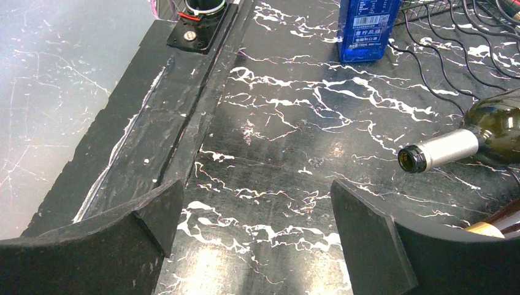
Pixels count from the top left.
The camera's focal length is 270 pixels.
Q1. If the picture were mirrored vertically, on which side of the dark green wine bottle near [486, 137] would the blue bottle near [367, 15] show up, left or right?
A1. left

Q2. Scanning the picture right to left like Arabic text, which would you reach first, the dark green wine bottle near [486, 137] or the blue bottle near [367, 15]?
A2. the dark green wine bottle

